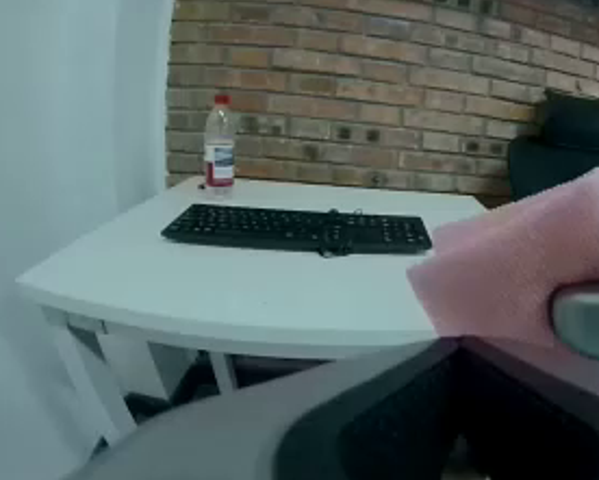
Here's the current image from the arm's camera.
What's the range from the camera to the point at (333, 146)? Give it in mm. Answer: 883 millimetres
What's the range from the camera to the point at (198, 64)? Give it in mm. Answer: 875 millimetres
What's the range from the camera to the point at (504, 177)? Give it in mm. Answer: 812 millimetres
